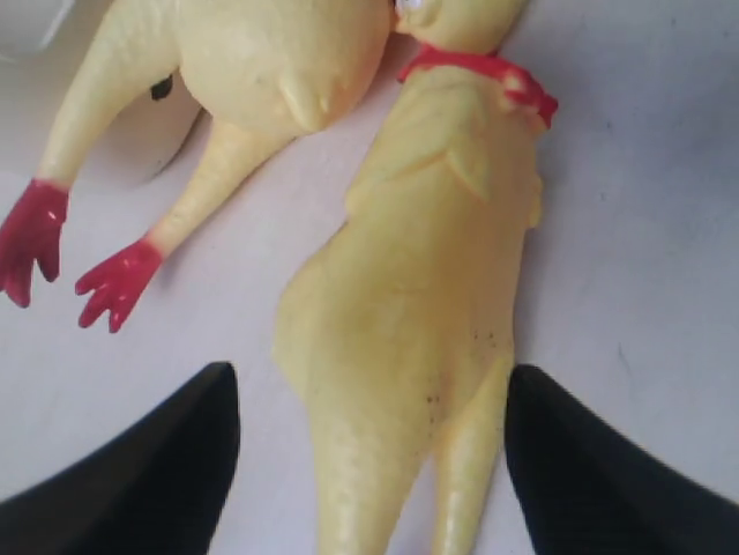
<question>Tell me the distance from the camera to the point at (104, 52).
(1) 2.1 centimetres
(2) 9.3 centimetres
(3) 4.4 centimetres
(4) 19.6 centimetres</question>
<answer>4</answer>
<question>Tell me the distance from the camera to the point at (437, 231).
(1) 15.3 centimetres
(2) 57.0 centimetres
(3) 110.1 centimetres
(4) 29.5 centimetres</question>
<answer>1</answer>
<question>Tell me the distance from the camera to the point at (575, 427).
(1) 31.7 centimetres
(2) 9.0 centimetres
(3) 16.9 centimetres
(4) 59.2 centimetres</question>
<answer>2</answer>
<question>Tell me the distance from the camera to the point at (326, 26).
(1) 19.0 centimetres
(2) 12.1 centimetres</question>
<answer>1</answer>
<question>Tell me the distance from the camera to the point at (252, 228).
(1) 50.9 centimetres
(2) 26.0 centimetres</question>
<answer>2</answer>
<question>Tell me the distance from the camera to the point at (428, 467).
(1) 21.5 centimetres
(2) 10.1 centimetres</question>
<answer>1</answer>
